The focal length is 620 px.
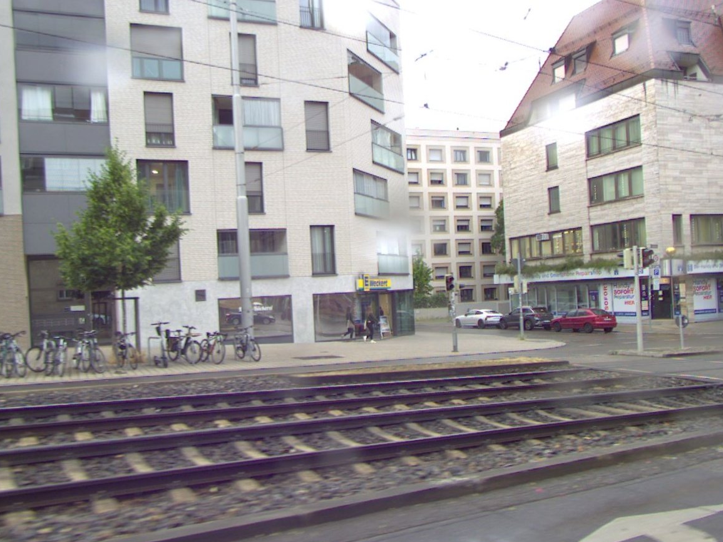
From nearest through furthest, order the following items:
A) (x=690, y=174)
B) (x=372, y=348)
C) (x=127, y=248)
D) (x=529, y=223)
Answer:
(x=127, y=248) → (x=372, y=348) → (x=690, y=174) → (x=529, y=223)

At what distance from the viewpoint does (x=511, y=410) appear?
32.0 ft

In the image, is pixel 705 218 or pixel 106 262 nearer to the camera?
pixel 106 262

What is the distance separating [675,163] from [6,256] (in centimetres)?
3868

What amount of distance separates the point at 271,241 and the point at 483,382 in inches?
752

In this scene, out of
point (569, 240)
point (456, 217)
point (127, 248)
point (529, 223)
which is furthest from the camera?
point (456, 217)

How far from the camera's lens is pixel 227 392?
34.8ft

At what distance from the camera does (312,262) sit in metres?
29.6

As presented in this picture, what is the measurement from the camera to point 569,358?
1666 cm

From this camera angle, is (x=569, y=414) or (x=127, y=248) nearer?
(x=569, y=414)

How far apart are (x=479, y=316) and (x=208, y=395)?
38.5 meters

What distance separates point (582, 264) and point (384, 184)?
1770 cm

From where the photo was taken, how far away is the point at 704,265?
4097 centimetres

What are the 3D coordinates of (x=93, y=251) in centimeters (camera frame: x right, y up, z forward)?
(-798, 58, 1754)

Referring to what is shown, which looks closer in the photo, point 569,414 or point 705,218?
point 569,414

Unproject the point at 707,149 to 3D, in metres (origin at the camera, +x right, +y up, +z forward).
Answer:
(21.84, 7.39, 42.89)

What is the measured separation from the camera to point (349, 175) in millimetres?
30713

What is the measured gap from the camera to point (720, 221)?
144 feet

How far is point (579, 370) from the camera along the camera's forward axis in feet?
50.4

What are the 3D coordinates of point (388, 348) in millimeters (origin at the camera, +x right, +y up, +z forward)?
(900, -2680, 22286)

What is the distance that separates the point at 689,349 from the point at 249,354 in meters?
13.2

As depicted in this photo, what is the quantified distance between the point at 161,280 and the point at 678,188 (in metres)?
32.8

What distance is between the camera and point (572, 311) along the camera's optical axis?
3952cm
